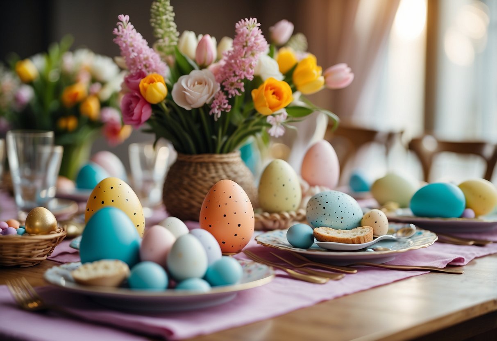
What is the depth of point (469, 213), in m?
1.153
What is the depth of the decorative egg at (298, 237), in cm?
90.5
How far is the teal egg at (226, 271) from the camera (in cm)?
66.5
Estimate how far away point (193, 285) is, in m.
0.638
